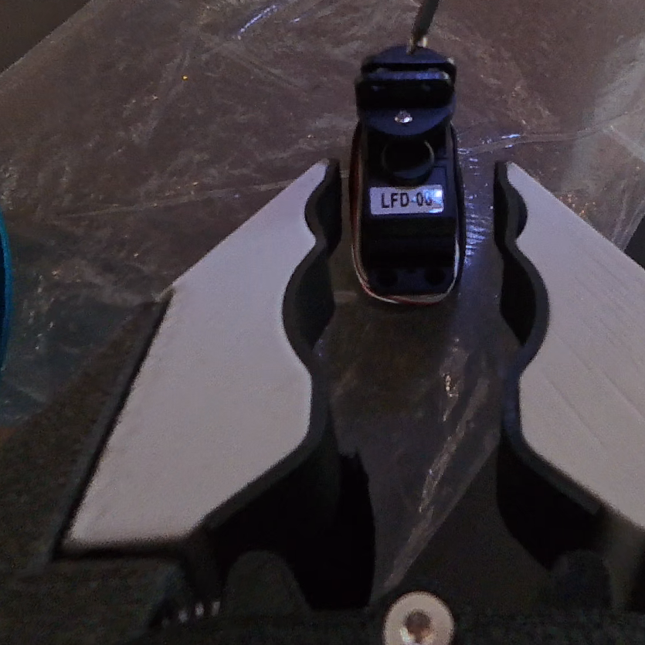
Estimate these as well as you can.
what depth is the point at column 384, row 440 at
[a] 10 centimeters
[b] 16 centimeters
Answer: b
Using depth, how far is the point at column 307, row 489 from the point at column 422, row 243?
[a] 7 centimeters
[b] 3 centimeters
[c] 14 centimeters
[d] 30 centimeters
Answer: a
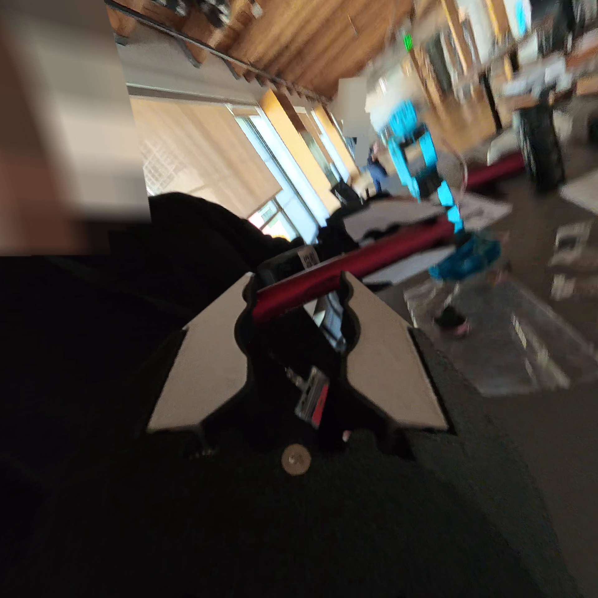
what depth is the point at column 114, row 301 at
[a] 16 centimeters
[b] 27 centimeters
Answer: b
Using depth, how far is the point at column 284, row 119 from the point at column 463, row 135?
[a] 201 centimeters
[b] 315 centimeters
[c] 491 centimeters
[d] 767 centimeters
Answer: b
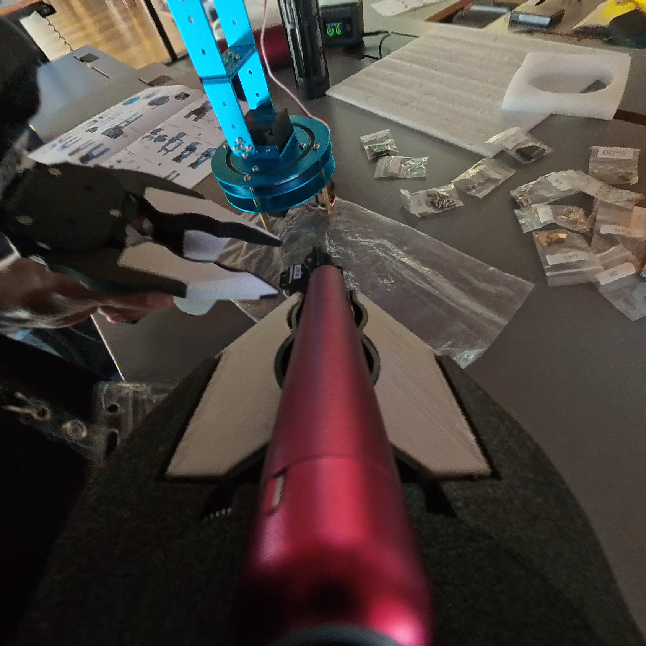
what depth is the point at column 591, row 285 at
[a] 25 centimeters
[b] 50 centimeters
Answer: a
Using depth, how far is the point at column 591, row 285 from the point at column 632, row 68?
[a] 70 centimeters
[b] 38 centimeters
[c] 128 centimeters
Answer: b
